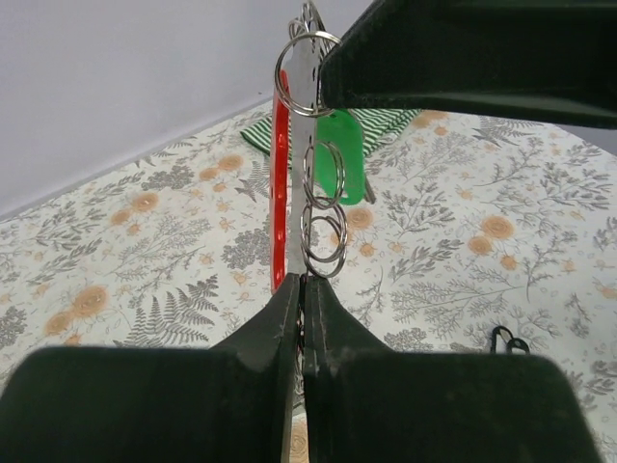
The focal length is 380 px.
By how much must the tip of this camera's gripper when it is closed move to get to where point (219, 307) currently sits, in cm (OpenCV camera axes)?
(-10.7, 6.6, 30.2)

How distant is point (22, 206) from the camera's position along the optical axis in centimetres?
59.2

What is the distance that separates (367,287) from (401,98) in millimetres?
363

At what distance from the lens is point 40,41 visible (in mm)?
492

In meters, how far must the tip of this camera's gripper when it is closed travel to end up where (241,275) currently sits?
0.339

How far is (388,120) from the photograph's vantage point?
61.7 cm

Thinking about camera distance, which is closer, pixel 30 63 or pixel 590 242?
pixel 590 242

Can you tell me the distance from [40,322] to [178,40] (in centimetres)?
45.4

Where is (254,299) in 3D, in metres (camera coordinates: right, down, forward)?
(-0.069, 0.076, 0.454)

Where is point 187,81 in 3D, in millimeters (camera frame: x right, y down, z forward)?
(-211, -265, 637)

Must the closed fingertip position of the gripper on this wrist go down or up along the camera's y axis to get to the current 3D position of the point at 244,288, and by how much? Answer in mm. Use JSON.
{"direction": "down", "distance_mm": 46}

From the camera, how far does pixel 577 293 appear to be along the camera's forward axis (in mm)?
424

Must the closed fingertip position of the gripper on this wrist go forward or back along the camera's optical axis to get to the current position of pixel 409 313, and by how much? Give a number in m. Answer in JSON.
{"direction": "forward", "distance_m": 0.277}

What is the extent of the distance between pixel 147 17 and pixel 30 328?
0.454 m

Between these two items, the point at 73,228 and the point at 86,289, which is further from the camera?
the point at 73,228

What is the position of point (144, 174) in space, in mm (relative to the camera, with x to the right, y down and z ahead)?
(-275, -103, 615)

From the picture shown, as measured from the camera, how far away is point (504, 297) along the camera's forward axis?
428 millimetres

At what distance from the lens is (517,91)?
0.314ft

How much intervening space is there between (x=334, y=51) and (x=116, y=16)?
1.859ft

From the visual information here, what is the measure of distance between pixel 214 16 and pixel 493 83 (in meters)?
0.622

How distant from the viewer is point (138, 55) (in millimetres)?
568

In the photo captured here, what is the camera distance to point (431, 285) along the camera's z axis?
0.447 meters

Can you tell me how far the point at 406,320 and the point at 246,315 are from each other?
0.605ft

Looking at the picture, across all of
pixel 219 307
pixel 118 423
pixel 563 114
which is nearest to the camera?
pixel 118 423

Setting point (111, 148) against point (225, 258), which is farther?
point (111, 148)

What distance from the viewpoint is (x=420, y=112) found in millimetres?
656

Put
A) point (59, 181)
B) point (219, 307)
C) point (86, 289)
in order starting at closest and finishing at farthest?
point (219, 307), point (86, 289), point (59, 181)
